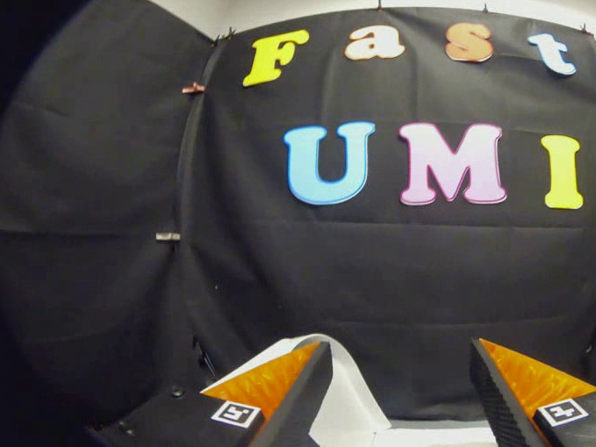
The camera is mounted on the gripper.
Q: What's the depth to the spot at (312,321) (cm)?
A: The spot at (312,321) lies at roughly 103.3 cm from the camera.
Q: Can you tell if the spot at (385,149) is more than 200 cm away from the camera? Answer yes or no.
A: No.
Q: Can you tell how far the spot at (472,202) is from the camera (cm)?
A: Seen from the camera, the spot at (472,202) lies at a depth of 77.2 cm.
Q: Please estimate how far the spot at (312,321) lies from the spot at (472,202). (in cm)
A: As the crow flies, the spot at (312,321) to the spot at (472,202) is 77.0 cm.
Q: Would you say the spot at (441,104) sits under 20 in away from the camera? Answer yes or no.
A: No.
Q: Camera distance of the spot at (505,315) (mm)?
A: The distance from the camera to the spot at (505,315) is 732 mm.
